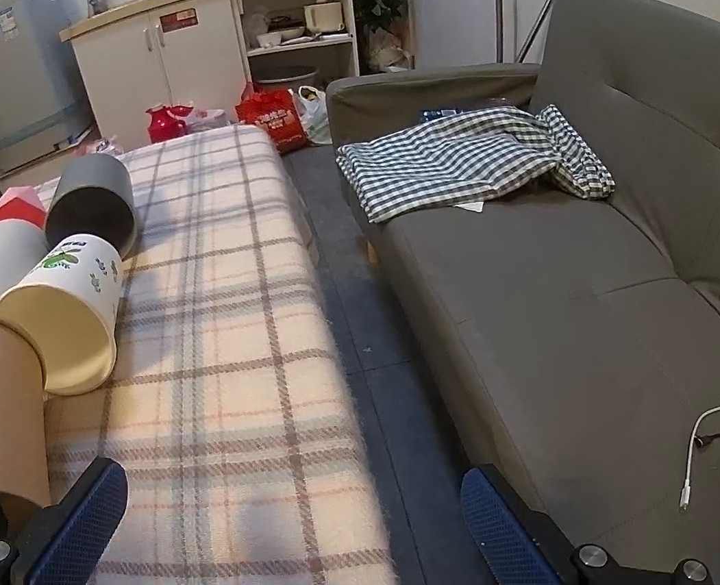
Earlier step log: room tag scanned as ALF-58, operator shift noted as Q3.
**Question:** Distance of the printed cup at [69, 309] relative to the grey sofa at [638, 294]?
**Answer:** 26.8 inches

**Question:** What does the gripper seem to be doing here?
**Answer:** It seems to be open and empty in a living area, perhaps about to pick up or tidy something.

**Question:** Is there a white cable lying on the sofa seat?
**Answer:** Yes, there is.

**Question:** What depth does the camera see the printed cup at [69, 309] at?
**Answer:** 6.6 inches

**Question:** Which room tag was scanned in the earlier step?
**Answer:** ALF-58

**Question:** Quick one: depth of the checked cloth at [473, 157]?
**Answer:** 29.9 inches

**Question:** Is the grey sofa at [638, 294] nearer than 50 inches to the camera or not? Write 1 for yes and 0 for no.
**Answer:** 1

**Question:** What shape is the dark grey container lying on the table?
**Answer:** It is shaped like a cylinder.

